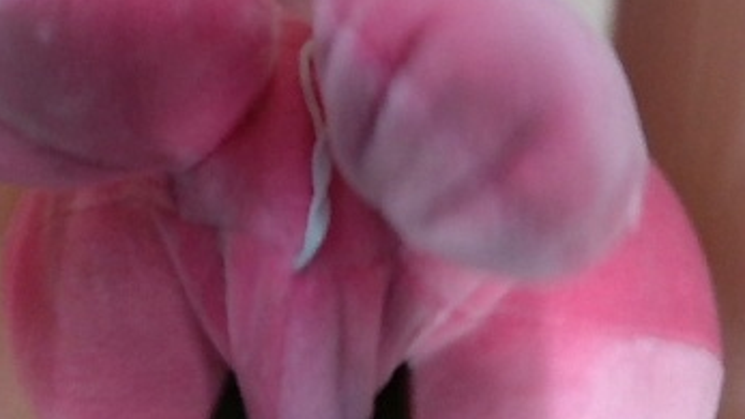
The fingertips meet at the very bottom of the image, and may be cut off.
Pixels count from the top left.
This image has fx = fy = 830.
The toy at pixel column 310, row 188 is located 5 centimetres from the end effector's fingertips.
